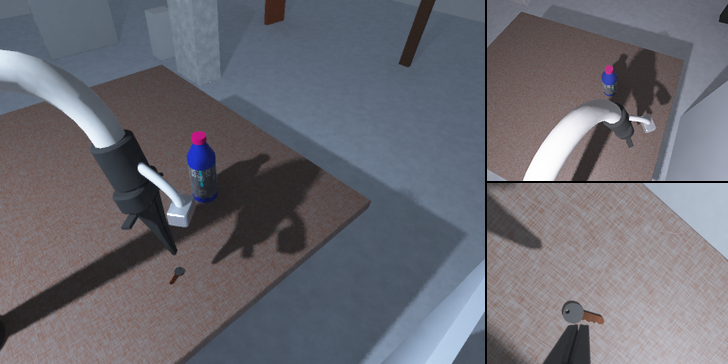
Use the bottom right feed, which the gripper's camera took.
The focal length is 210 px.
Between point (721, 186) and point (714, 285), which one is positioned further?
point (721, 186)

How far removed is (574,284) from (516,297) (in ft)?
0.173

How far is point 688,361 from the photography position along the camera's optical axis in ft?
0.664

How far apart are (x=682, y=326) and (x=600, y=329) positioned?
78 mm

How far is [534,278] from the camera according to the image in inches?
7.49

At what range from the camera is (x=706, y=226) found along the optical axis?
647 mm

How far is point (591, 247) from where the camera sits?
0.194m

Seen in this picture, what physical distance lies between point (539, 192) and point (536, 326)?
121mm

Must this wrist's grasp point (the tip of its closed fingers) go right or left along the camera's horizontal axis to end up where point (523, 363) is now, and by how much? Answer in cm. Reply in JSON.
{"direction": "left", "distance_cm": 6.1}

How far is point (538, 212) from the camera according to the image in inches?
7.47

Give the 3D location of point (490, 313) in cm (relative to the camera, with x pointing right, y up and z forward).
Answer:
(-10.4, -3.5, 18.8)

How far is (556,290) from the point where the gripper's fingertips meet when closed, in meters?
0.087

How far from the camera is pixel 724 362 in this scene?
20.5cm

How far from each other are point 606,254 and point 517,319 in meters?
0.098

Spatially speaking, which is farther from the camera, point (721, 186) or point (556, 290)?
point (721, 186)

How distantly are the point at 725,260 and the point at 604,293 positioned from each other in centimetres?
12.1

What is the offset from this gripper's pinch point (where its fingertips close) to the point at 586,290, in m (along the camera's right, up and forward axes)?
(-0.004, 0.013, 0.082)

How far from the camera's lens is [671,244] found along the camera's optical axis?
19.9 cm

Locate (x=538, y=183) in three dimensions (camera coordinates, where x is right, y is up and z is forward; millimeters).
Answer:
(-62, 80, 189)

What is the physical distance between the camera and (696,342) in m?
0.203

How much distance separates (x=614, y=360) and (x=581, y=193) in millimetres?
157

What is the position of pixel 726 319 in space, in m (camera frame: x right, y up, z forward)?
(0.115, -0.044, 0.205)

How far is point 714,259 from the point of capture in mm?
203
